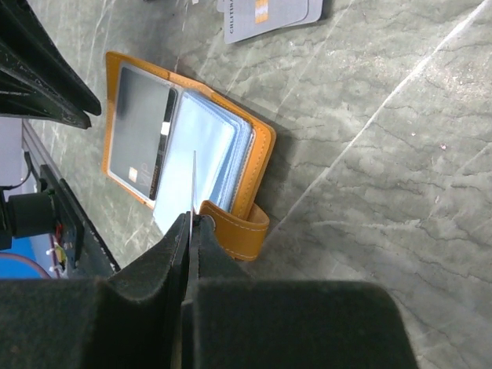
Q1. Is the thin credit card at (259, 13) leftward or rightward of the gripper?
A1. Right.

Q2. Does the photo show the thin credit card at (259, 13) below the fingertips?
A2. No.

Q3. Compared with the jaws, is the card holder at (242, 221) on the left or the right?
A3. Right.

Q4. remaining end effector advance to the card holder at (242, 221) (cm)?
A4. 0.6cm.

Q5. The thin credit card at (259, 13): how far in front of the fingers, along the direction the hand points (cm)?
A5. 8.7cm.

